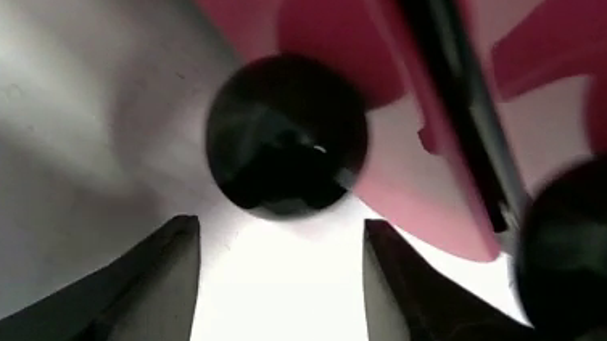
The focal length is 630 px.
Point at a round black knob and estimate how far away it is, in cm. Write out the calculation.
Pixel: (285, 134)
Edges: (286, 55), (286, 219)
Size in the image = 219 - 55 = 164 px
True size ≈ 2.7 cm
Distance from the camera = focal length * true size / size in the image = 630 * 2.7 / 164 = 10.4 cm
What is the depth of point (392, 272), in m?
0.107
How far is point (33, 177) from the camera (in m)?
0.120
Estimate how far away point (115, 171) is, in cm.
13.4
